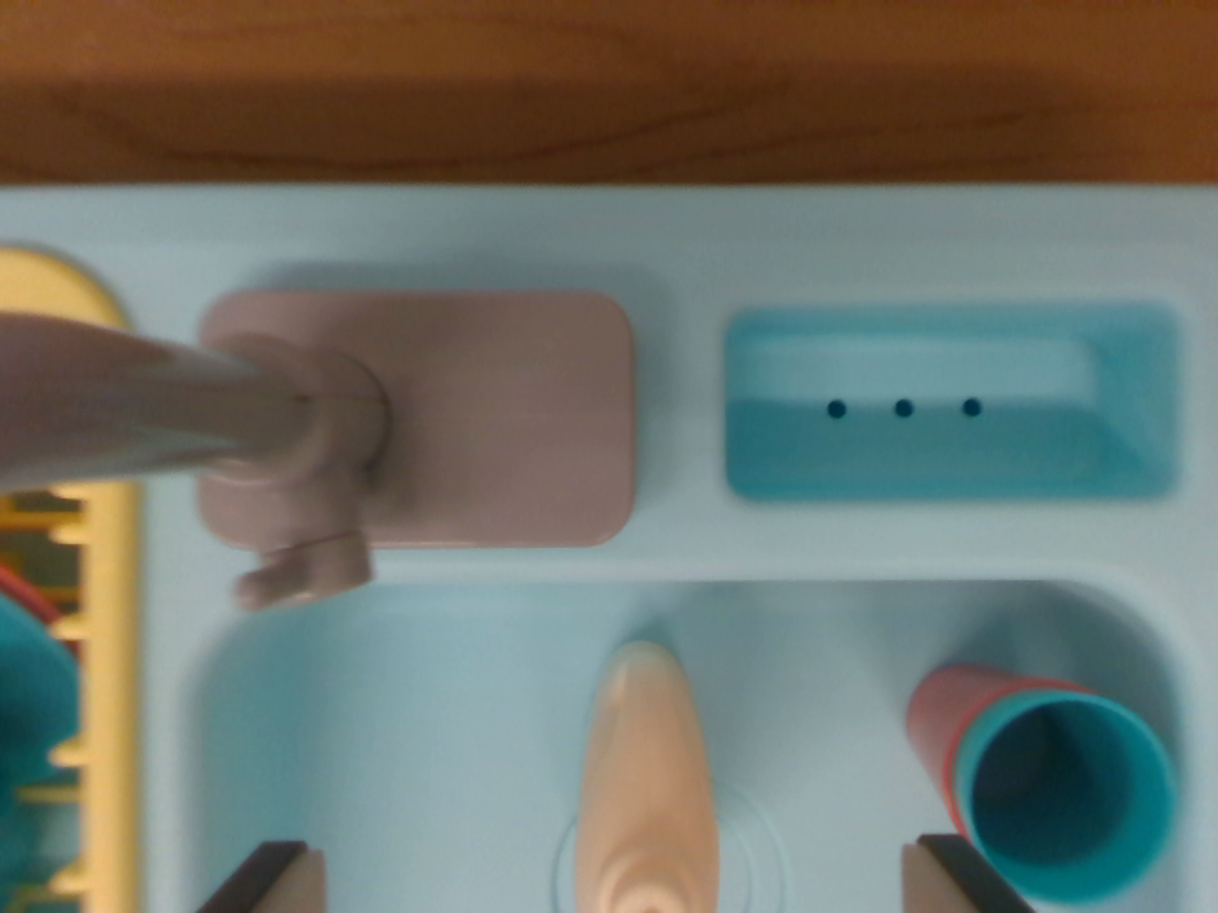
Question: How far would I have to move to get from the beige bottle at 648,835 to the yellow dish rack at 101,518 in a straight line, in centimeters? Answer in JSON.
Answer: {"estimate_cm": 12.2}

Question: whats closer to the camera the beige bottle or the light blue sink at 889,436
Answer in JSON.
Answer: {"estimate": "beige bottle"}

